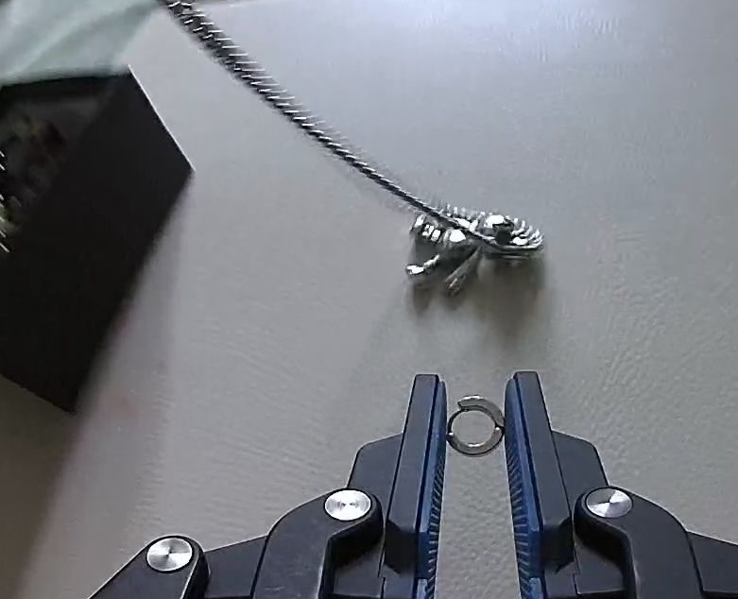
- Which of the pendant at column 471, row 246 or the surface at column 437, row 94 is the shorter distance from the camera?
- the pendant at column 471, row 246
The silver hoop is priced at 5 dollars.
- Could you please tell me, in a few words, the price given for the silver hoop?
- 5 dollars
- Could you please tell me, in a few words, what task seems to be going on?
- Picking up a small ring-shaped item
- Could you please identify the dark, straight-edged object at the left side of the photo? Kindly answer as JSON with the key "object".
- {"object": "black box"}
- Is the surface at column 447, row 377 nearer to the camera than the surface at column 82, row 84, or the other way round?
- the surface at column 447, row 377
- Distance from the surface at column 437, row 94 to the pendant at column 471, row 246, in centimetres? A rough figure will do. Don't use digits.
- eight centimetres
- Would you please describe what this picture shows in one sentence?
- A black gripper with blue-lined jaws is positioned around a small silver hoop on a pale surface, with a silver chain and its ornament beyond it and a black box to the left.
- Estimate the true distance between the surface at column 474, row 595 and the surface at column 395, row 85. Answer in centimetres. A rough figure will do. Don't use digits.
- twenty centimetres
